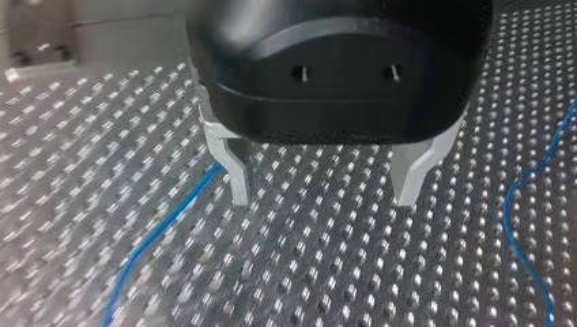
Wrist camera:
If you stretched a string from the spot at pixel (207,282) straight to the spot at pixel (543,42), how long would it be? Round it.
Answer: From the spot at pixel (207,282) to the spot at pixel (543,42) it is 19 inches.
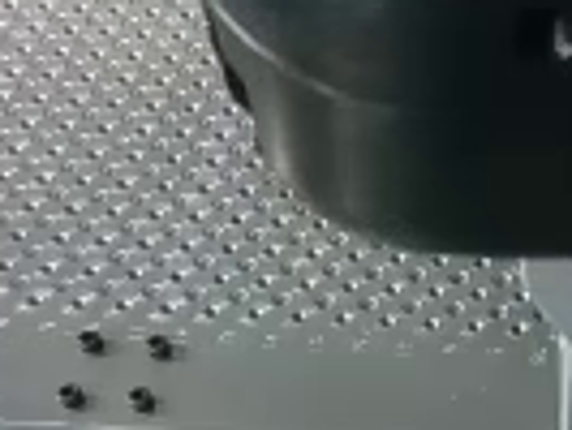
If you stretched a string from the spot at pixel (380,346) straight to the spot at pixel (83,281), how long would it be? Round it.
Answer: From the spot at pixel (380,346) to the spot at pixel (83,281) it is 6 inches.
